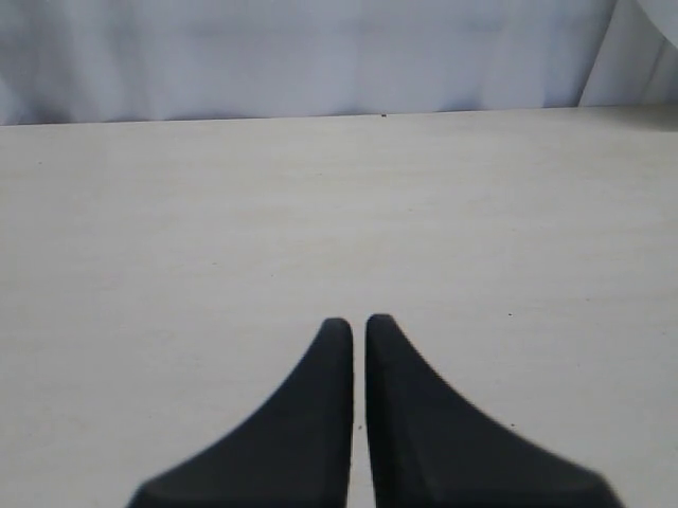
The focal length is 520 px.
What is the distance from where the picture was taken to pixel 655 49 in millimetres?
686

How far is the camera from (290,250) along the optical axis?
45.4 cm

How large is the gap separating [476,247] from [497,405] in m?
0.167

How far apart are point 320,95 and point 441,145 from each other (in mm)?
175

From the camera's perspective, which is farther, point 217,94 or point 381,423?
point 217,94

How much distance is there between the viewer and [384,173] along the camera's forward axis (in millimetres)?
570

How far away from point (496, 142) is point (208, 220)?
0.359 metres

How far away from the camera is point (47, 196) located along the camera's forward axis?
52.2 centimetres

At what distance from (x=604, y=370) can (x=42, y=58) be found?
0.669 meters

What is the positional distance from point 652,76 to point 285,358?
0.654 metres

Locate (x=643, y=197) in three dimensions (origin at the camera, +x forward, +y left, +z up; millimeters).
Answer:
(535, -310, 37)

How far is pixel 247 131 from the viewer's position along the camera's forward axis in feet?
2.143

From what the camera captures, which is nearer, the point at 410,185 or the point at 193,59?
the point at 410,185

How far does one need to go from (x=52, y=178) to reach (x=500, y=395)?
485 mm

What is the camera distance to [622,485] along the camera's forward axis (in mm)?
285

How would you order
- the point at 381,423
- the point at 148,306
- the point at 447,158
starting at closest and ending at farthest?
the point at 381,423, the point at 148,306, the point at 447,158

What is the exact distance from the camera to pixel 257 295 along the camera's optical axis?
1.330 feet

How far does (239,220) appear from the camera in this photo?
490 millimetres

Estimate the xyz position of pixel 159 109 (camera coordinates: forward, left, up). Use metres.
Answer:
(0.682, 0.231, 0.162)

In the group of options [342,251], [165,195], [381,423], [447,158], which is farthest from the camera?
[447,158]

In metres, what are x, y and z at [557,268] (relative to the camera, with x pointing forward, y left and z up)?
(0.438, -0.184, -0.029)

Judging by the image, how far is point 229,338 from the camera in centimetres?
36.9

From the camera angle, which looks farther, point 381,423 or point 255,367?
point 255,367
